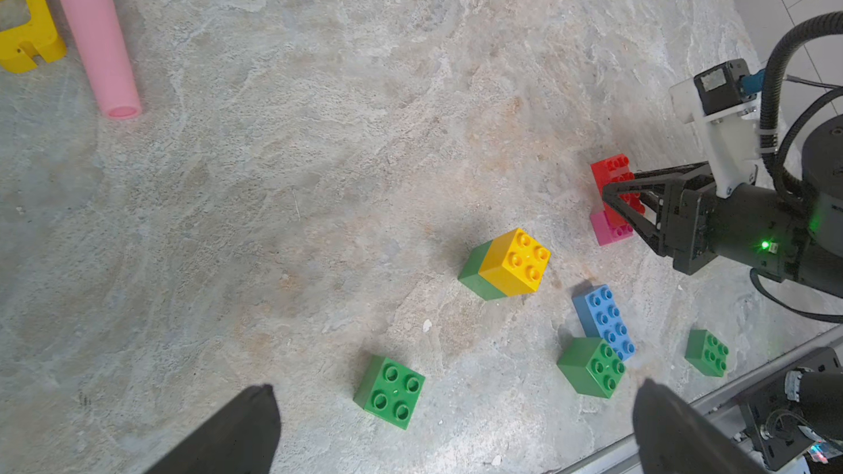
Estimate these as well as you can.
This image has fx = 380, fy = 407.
Question: What is the lateral distance, with direction, from the gripper tips to the small pink brick at (x=608, y=233)?
Answer: Right: 6.1 inches.

Question: How close are the fingertips to the green brick at (x=390, y=389), distance-wise?
Answer: 6.7 inches.

Question: Is the blue brick at (x=601, y=317) less than 7 inches from where the fingers end?
Answer: No.

Question: Robot self-check: advance 12 inches in gripper direction; still short of the yellow brick at (x=513, y=267)?
Answer: No.

Question: How far forward is the small pink brick at (x=608, y=233), measured from the fingertips along where the gripper points?
Answer: 10.4 inches.

Question: Lateral shift needed to align the end effector with the yellow brick at (x=513, y=267)?
Answer: Right: 1.5 inches.

